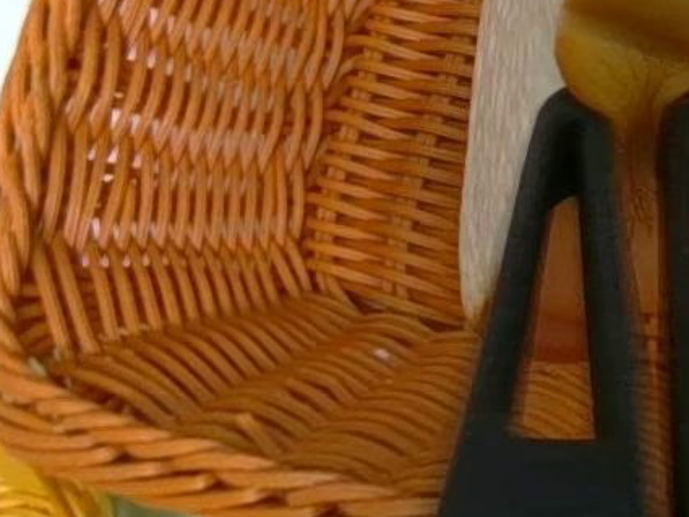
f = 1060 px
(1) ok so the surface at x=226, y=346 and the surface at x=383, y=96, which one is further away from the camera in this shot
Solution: surface at x=383, y=96
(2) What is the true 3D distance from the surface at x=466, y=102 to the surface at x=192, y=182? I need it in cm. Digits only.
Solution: 7.6
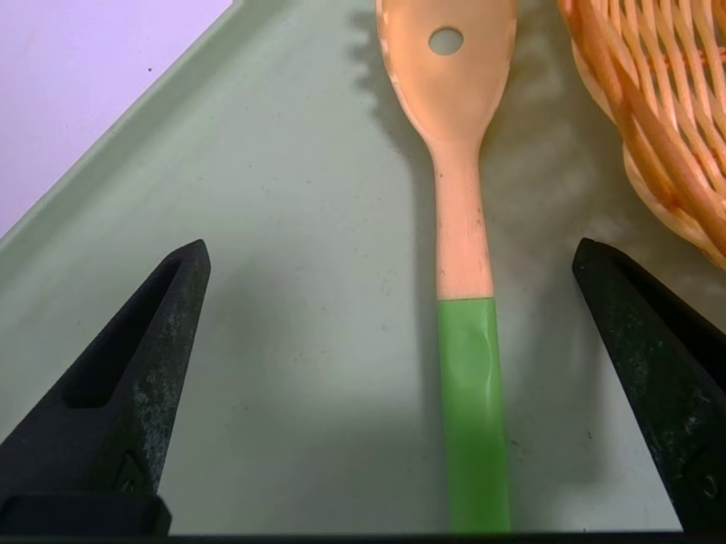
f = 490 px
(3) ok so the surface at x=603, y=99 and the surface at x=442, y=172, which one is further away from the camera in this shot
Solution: surface at x=442, y=172
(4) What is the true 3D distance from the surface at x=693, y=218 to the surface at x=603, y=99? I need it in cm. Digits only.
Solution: 2.8
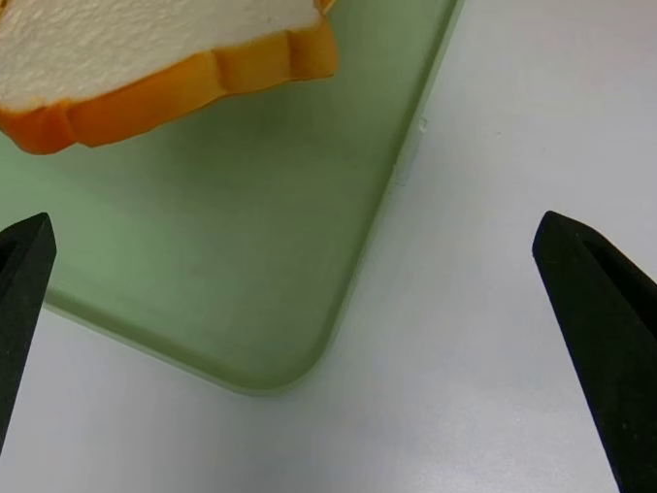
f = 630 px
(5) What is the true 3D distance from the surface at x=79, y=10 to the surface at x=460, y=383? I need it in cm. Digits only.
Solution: 21.5
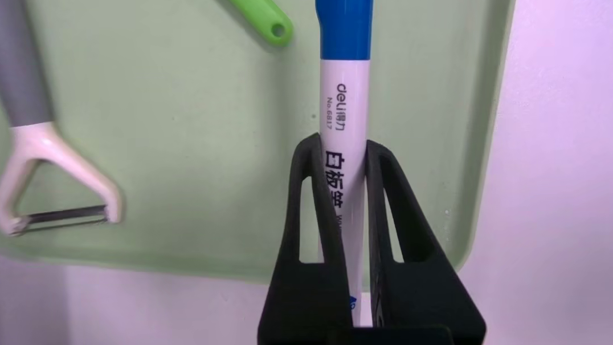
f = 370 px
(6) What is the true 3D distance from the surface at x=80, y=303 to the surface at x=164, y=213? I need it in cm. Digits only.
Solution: 8.3
